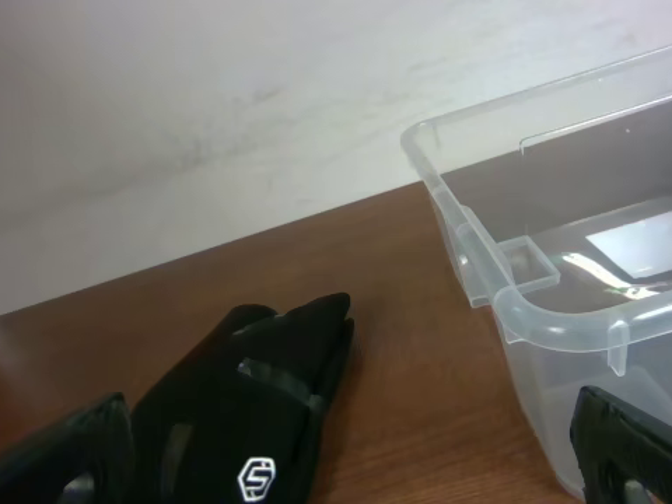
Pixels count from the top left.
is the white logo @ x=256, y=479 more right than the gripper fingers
no
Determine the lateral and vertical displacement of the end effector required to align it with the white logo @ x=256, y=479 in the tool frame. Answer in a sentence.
The sideways and vertical offset from the gripper's axis to the white logo @ x=256, y=479 is 0.053 m to the left and 0.146 m down.
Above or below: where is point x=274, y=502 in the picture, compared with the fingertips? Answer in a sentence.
In the picture, point x=274, y=502 is below the fingertips.
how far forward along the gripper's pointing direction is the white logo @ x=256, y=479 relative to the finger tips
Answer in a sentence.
The axial distance from the jaws to the white logo @ x=256, y=479 is 0.095 m.
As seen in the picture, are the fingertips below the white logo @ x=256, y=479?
No.
